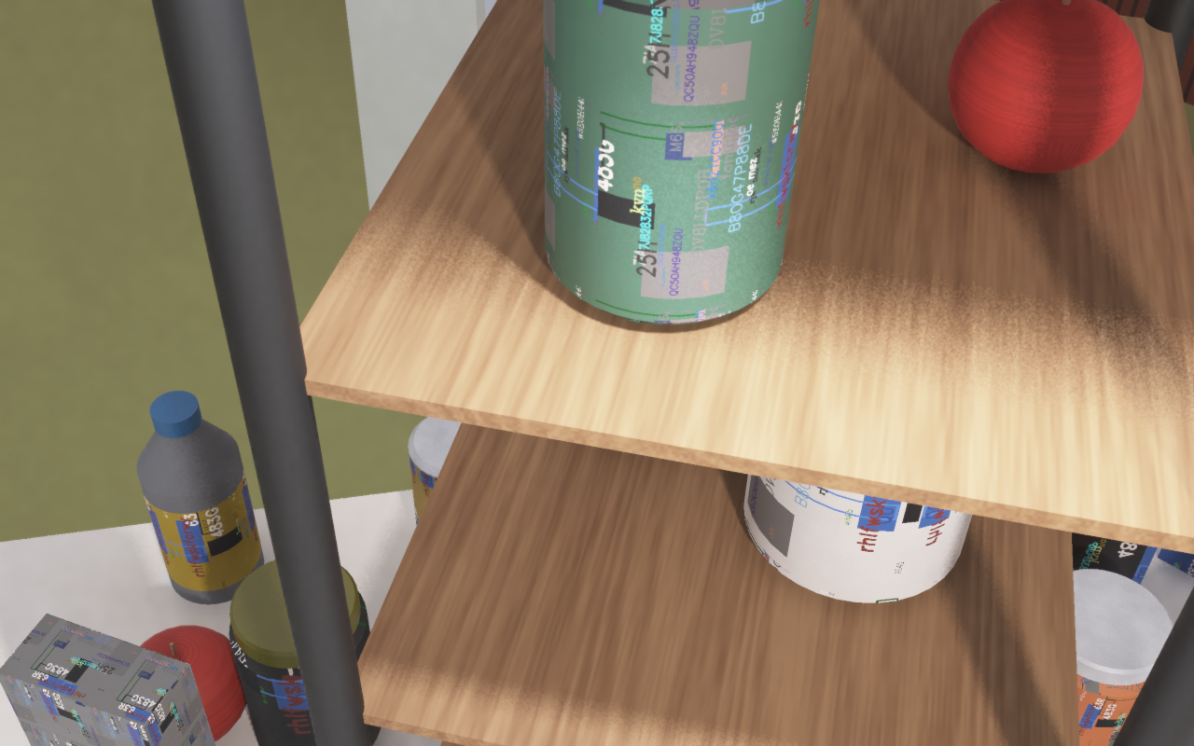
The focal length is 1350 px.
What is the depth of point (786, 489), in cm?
50.2
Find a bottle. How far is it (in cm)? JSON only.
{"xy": [198, 502], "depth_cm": 86.8}
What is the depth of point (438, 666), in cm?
50.2
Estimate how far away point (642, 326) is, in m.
0.39
